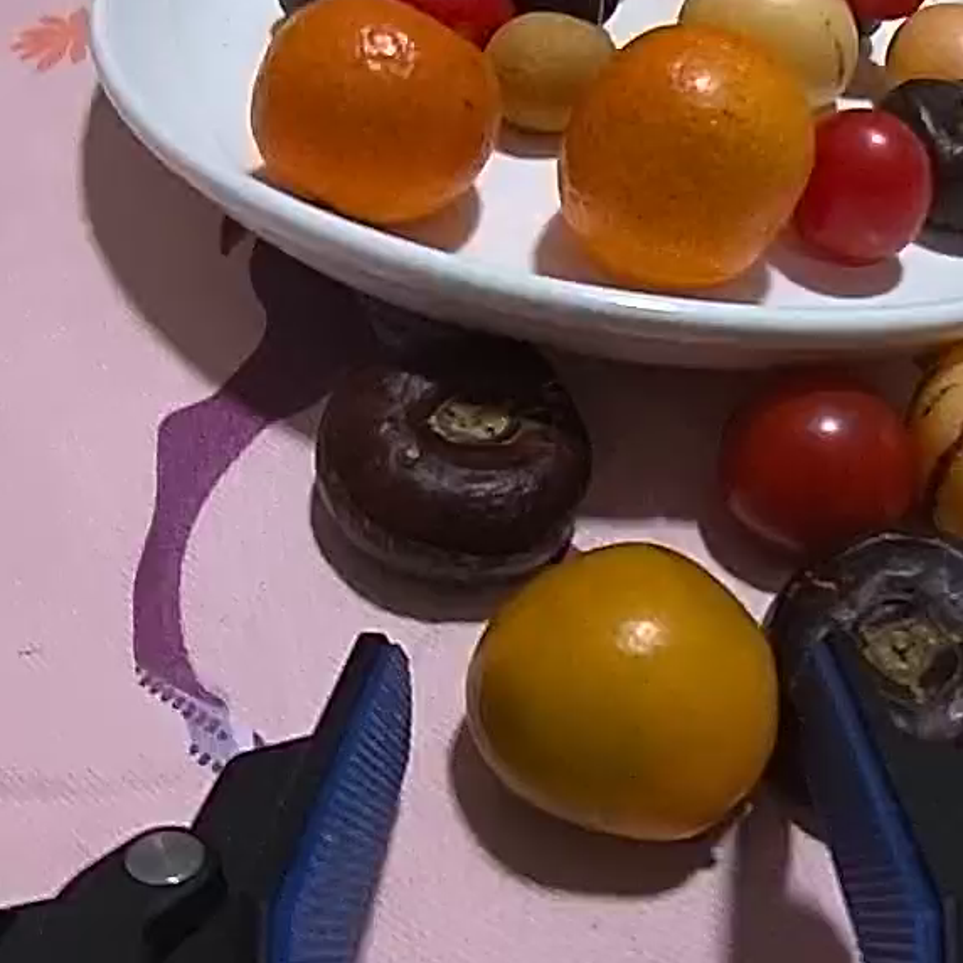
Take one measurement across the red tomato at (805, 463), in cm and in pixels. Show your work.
Physical size ~ 2.9 cm
Edge pixels: (726, 496), (902, 424)
Size in pixels = sqrt((902 - 726)**2 + (496 - 424)**2) = 190 px
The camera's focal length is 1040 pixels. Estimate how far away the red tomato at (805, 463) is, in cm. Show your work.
Distance = focal length * physical size / size in pixels = 1040 * 2.9 / 190 = 15.9 cm
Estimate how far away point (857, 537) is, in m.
0.146
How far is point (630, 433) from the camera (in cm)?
17.7
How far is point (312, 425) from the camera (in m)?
0.172
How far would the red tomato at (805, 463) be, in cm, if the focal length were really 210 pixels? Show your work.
Distance = focal length * physical size / size in pixels = 210 * 2.9 / 190 = 3.2 cm
